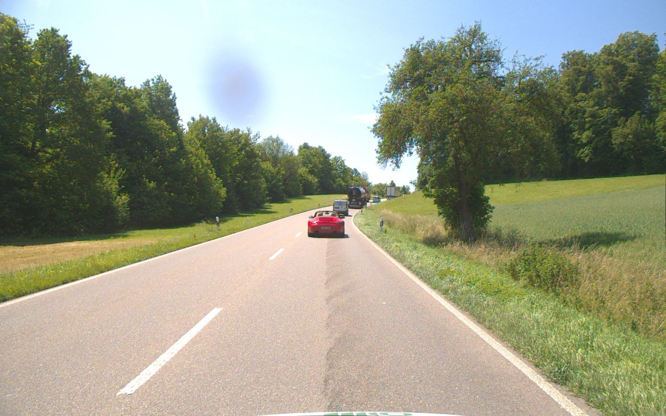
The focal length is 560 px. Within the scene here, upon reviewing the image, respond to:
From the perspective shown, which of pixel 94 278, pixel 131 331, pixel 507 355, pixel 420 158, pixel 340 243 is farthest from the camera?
pixel 420 158

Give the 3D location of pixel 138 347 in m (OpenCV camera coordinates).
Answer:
(-2.19, 1.49, 6.13)

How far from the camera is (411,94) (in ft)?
98.8

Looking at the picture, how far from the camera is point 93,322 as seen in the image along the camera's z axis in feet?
24.8

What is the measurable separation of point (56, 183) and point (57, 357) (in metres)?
53.4

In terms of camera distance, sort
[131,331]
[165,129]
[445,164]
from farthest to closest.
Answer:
[165,129], [445,164], [131,331]

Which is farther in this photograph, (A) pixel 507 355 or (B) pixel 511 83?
(B) pixel 511 83

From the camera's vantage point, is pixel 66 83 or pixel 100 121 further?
pixel 100 121

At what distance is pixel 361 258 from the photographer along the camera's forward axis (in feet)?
54.7

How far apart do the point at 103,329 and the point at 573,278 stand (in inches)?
426

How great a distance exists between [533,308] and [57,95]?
54.9 m

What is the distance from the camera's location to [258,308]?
8.55 m

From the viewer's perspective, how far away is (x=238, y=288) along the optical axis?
1051 centimetres

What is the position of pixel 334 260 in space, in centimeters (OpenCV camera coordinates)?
(-10, 153, 1597)

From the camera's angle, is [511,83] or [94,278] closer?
[94,278]

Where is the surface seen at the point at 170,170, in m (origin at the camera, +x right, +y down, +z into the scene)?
(-22.16, -4.27, 74.04)

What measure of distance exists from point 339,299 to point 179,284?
3.81m

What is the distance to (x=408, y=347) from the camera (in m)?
6.19

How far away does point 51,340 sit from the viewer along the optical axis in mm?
6486

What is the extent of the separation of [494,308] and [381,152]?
79.1ft

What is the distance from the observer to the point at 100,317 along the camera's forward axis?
26.0 feet

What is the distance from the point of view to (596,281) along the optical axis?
1335 centimetres

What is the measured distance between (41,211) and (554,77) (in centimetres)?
4511
